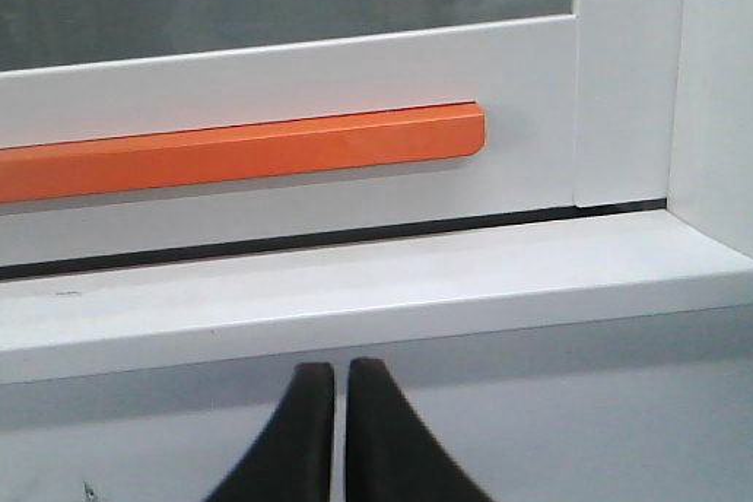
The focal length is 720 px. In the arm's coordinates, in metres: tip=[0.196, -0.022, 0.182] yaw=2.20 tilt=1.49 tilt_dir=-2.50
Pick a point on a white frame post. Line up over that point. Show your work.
White frame post: at (733, 70)
Where the gripper would land: (339, 417)
Gap right in the image ≈ 0.190 m
Gap up in the image ≈ 0.251 m
Image right, in the arm's axes = (cos(yaw), sin(yaw)) = (cos(2.20), sin(2.20)) = (-0.589, 0.808)
Image up, in the arm's axes = (-sin(yaw), cos(yaw)) = (-0.808, -0.589)
Move = gap right × image right + gap up × image up = 0.190 × (-0.589, 0.808) + 0.251 × (-0.808, -0.589) = (-0.315, 0.006) m
Target = tip + move = (0.196, -0.022) + (-0.315, 0.006) = (-0.119, -0.016) m
Distance to move = √((-0.315)² + 0.006²) = 0.315 m
Lined up already (within 0.02 m)? 0.315 ≥ 0.02, so no
